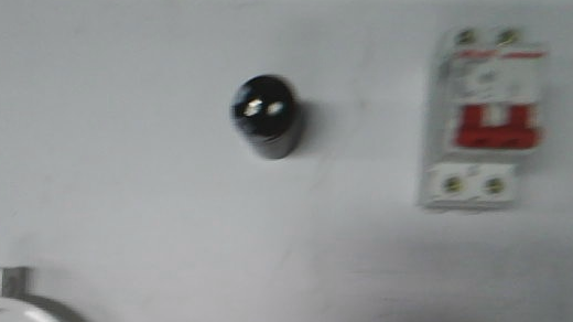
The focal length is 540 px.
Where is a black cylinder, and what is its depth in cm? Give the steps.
Location: (267, 114)
Endpoints: (244, 137), (294, 95)
Size in pixels = sqrt((294 - 244)^2 + (137 - 95)^2) = 65 px
True size: about 2.9 cm
Distance from the camera = focal length * true size / size in pixels = 540 * 2.9 / 65 = 24.1 cm
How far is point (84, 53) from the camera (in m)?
0.305
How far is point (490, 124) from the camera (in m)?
0.215
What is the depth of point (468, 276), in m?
0.280
